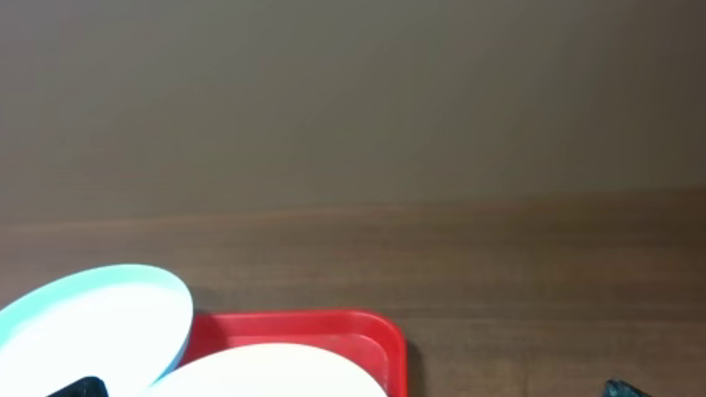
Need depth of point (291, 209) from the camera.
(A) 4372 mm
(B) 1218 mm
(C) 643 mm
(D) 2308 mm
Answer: C
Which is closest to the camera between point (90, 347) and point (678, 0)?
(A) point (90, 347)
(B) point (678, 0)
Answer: A
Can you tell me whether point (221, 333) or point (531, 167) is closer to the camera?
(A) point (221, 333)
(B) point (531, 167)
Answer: A
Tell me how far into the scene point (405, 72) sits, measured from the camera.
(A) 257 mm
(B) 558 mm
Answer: B
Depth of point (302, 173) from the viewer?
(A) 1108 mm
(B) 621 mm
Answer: B
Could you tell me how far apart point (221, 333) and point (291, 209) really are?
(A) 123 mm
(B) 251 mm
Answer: B
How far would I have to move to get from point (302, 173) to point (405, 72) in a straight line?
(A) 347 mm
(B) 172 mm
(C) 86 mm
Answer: B
